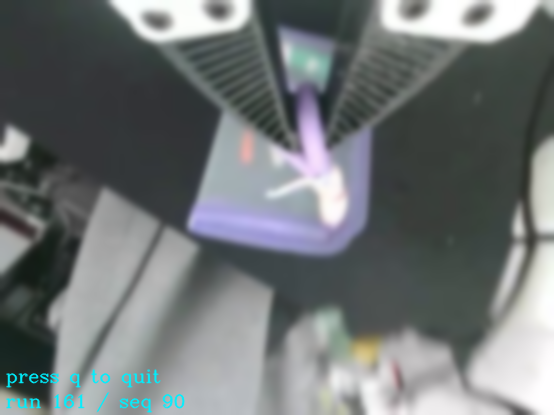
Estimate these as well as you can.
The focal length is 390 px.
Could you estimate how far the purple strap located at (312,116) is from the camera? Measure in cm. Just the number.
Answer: 12.1
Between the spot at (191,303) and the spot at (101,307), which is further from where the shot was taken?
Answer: spot at (191,303)
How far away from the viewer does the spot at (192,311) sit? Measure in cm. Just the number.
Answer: 68.7
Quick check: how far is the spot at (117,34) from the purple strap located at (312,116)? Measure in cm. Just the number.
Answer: 36.7
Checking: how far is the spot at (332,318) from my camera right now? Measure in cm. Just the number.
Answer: 31.3
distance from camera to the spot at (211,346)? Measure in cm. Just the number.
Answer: 63.9
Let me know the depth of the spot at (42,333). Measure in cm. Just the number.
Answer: 156.9
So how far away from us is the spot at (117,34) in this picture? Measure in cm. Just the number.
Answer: 40.3
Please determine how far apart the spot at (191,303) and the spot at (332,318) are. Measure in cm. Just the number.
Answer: 44.8
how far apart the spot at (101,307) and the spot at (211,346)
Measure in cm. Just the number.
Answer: 18.1
